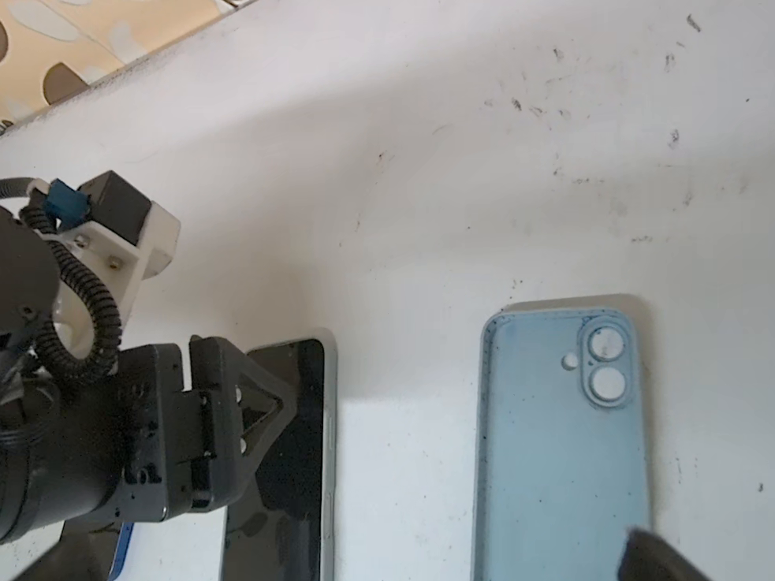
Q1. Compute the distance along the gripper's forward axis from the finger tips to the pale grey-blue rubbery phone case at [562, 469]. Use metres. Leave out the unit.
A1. 0.116

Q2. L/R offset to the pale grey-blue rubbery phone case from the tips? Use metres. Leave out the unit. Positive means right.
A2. 0.094

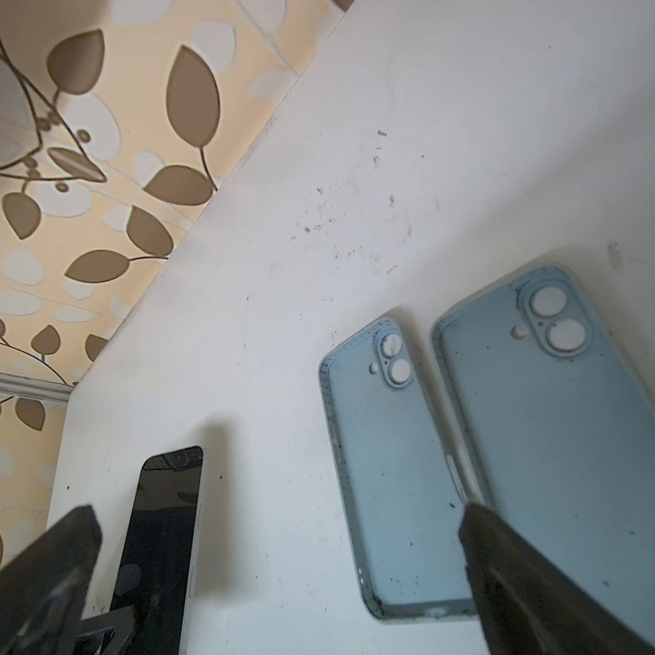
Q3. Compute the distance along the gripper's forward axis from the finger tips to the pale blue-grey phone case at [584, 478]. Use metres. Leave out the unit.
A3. 0.048

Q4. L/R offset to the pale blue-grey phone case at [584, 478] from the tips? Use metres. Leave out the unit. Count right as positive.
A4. 0.128

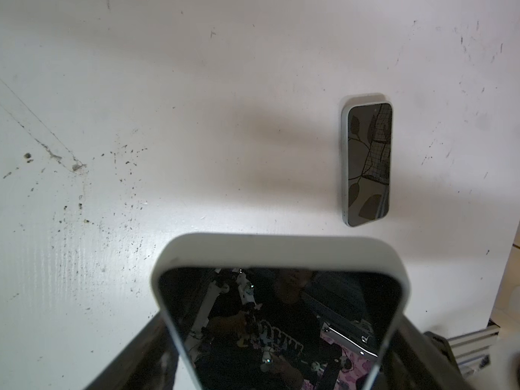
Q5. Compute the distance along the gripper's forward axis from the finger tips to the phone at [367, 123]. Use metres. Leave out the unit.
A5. 0.243

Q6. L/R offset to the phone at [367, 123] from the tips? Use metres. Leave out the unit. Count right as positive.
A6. 0.108

